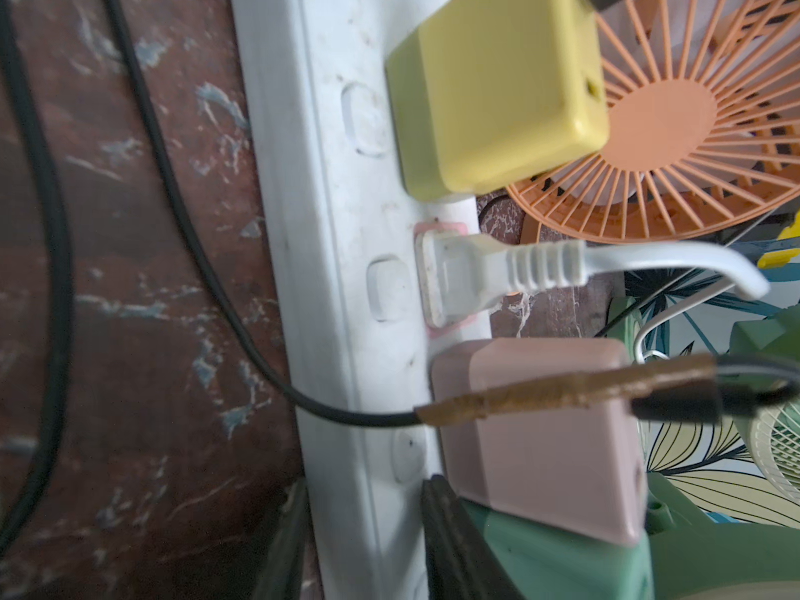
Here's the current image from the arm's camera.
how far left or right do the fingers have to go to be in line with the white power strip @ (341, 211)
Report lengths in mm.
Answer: 5 millimetres to the left
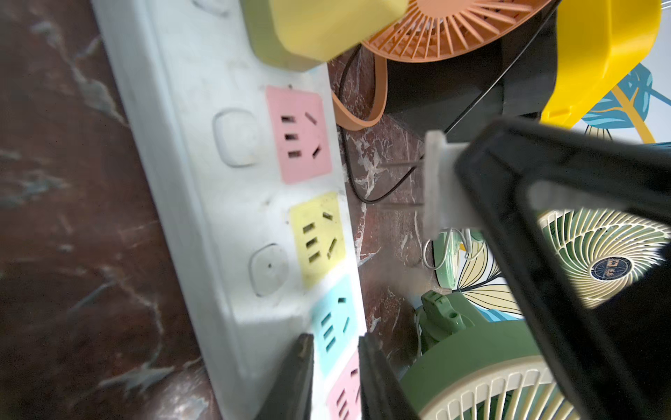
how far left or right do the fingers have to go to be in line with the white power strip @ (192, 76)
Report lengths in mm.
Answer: 38 millimetres to the left
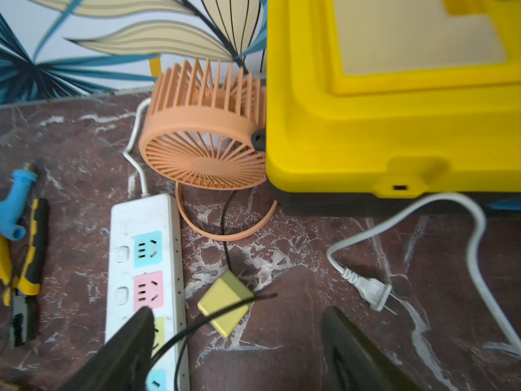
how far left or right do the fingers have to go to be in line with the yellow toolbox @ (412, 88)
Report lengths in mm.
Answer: 79 millimetres to the right
